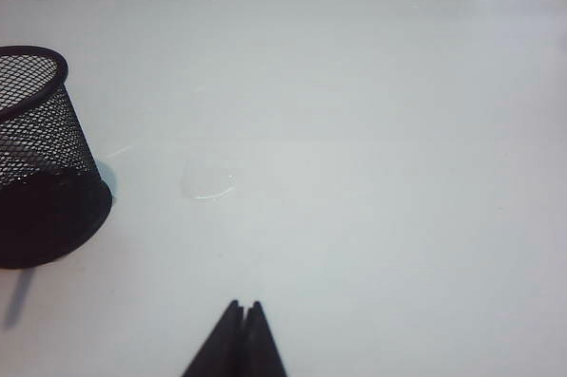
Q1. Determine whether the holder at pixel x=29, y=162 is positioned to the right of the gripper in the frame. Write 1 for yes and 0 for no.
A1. 0

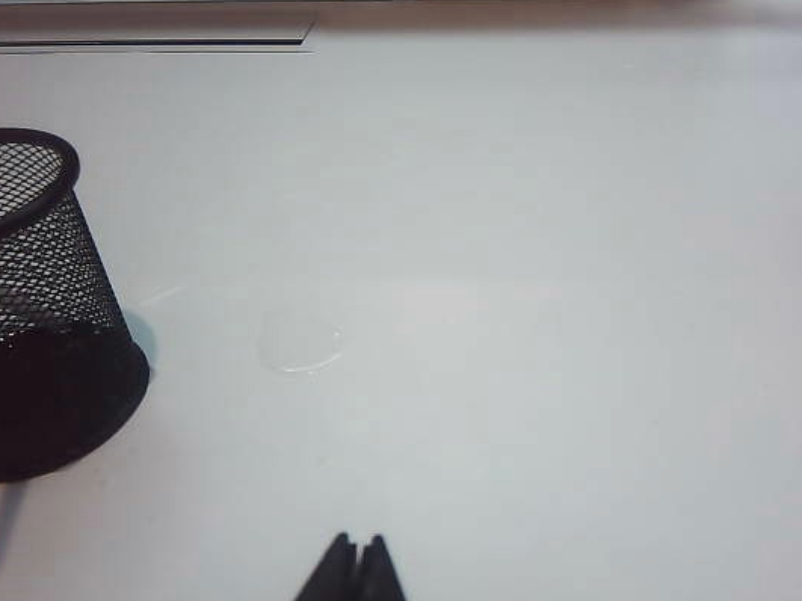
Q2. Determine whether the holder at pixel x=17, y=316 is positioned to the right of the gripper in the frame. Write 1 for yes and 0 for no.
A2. 0

